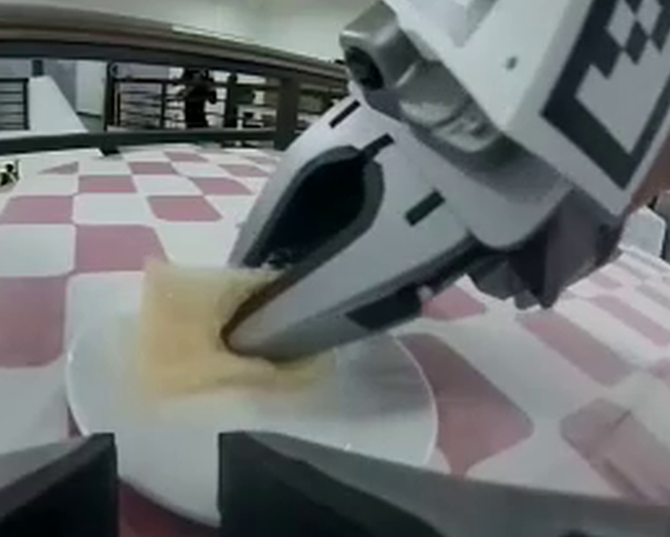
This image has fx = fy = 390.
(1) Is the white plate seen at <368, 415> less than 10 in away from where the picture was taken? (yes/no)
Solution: Yes.
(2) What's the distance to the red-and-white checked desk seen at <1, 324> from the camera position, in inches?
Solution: 5.5 in or so.
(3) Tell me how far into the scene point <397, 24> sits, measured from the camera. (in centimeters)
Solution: Depth: 11.9 cm.
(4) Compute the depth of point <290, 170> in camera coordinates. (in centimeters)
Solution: Somewhere near 17.1 cm.
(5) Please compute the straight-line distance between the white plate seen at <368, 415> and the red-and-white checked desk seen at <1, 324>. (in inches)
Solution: It comes to 6.7 in.
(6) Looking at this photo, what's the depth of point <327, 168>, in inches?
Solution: It's about 6.4 in away.
